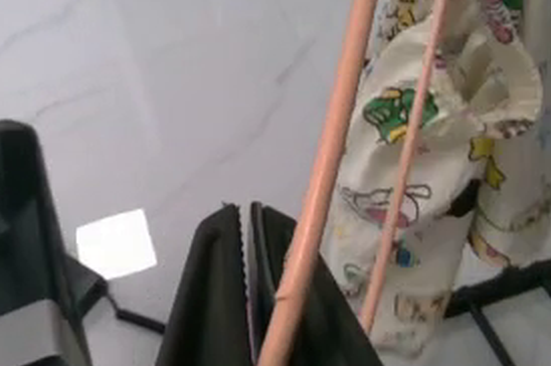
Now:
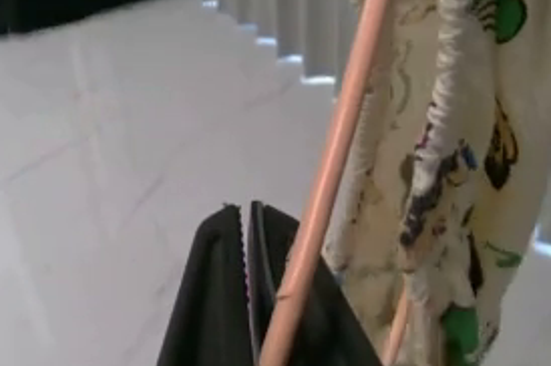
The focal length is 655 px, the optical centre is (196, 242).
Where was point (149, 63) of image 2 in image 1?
out of view
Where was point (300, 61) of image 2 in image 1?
out of view
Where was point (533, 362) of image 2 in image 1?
out of view
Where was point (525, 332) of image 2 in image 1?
out of view
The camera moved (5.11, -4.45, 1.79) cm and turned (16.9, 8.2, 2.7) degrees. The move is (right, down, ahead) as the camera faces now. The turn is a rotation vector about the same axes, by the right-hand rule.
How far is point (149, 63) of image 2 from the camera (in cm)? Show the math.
Match in image 1: out of view, so can't triangulate
Estimated depth ≈ 257.5 cm
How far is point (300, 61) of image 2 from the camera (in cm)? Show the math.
Match in image 1: out of view, so can't triangulate
Estimated depth ≈ 238.3 cm
